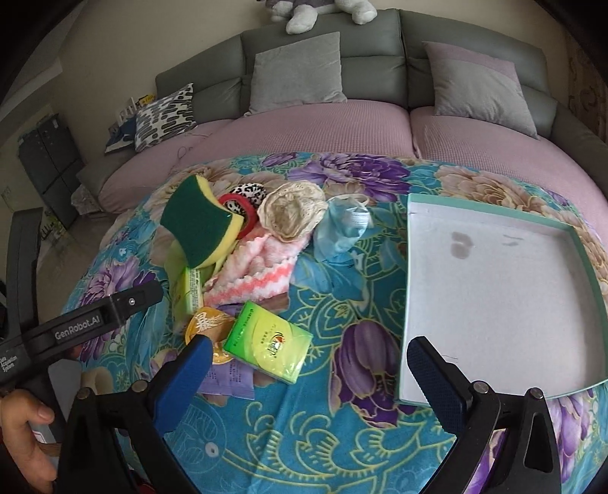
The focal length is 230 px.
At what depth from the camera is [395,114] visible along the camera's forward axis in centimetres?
59.7

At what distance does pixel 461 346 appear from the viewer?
165 millimetres

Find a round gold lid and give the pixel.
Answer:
[207,331]

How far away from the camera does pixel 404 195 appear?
29.9cm

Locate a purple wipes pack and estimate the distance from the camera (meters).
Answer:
(228,376), 0.174 meters

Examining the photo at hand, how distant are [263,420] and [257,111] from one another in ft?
3.076

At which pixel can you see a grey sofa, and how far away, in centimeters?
[374,77], 65.6 centimeters

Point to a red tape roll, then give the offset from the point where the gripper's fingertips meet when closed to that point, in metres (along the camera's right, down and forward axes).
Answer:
(238,205), offset (-0.088, -0.114, 0.144)

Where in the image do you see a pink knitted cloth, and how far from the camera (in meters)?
(258, 266), 0.227 meters

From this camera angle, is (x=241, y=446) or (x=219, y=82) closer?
(x=241, y=446)

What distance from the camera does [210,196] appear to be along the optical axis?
234 mm

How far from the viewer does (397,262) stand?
0.766 feet

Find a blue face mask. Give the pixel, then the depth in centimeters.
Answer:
[342,228], 24.0 centimeters

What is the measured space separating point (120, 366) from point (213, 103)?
123.2 centimetres

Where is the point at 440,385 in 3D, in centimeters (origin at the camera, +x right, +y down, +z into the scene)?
(5.1, 4.4, 7.1)

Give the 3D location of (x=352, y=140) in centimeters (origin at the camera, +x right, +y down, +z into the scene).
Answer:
(9.8, -28.0, 45.2)

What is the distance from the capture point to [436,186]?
298 millimetres

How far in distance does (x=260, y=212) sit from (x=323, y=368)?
0.182 meters

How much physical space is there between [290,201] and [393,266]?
12.8cm

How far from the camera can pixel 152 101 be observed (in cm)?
115.5

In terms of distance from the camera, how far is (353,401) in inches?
6.36

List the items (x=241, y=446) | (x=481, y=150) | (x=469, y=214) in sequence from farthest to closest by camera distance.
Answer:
(x=481, y=150) → (x=469, y=214) → (x=241, y=446)

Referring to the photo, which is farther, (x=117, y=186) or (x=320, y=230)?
(x=117, y=186)
